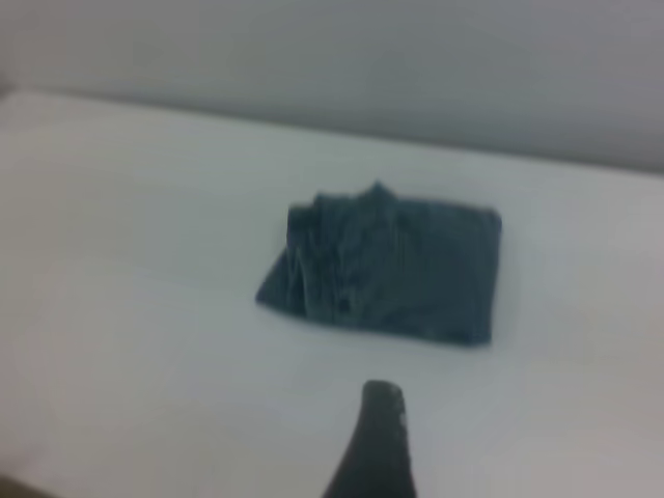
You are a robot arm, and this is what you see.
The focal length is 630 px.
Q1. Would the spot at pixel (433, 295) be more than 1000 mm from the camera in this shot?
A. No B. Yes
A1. A.

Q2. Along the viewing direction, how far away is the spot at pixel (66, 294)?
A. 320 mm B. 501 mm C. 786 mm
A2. C.

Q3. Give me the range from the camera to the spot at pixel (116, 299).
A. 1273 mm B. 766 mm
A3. B.

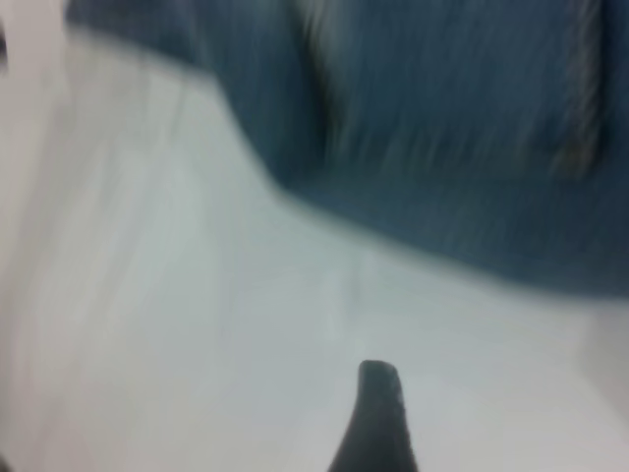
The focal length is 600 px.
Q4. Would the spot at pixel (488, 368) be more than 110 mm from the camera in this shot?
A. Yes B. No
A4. A.

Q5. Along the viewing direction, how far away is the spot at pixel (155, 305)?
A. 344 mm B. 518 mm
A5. A.

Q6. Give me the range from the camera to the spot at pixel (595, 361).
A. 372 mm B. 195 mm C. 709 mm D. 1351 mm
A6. B.

